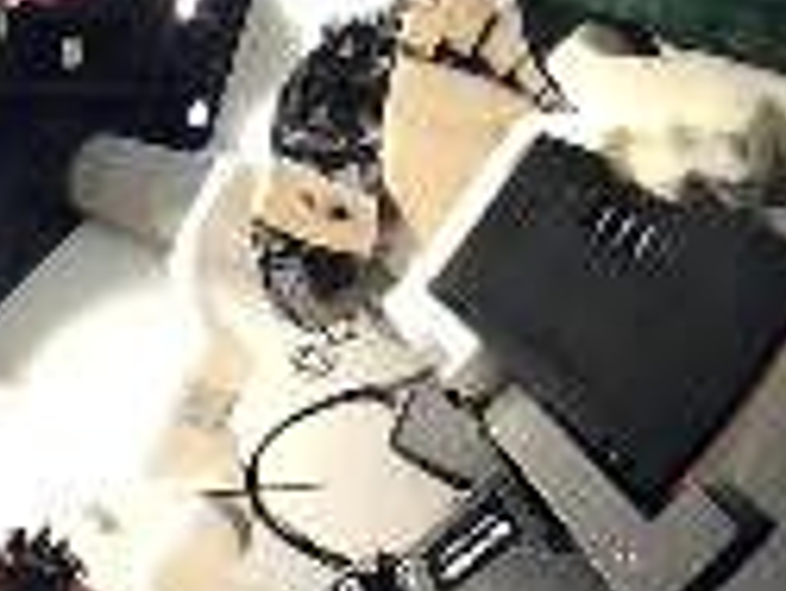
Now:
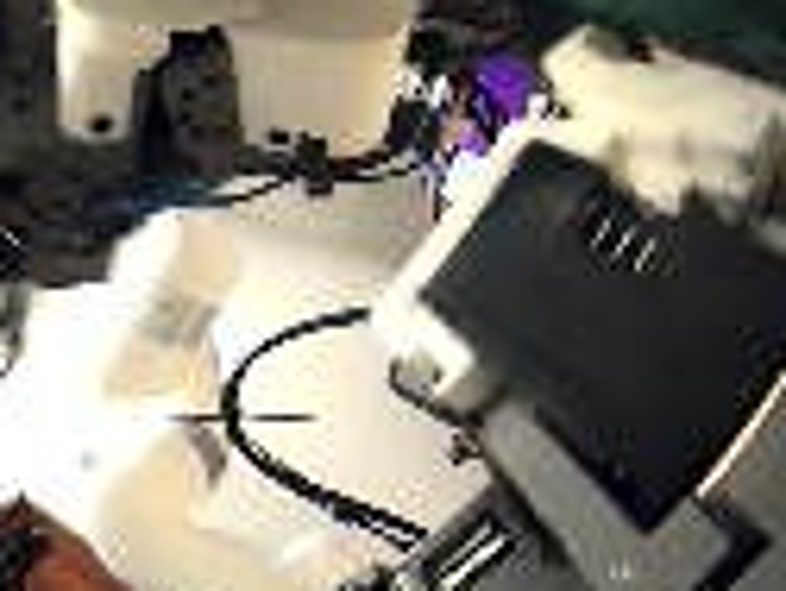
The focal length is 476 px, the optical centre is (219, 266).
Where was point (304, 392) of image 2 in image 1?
[316, 465]
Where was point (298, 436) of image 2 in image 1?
[310, 504]
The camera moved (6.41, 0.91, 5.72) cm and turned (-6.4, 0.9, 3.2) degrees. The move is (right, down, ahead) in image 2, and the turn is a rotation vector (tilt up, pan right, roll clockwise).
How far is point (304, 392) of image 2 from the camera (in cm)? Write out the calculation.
Match in image 1: (316, 465)
Lens distortion: too large to triangulate
Depth by eye ≈ 221.6 cm
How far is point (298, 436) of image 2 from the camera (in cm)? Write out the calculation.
Match in image 1: (310, 504)
Lens distortion: too large to triangulate
Depth by eye ≈ 209.1 cm
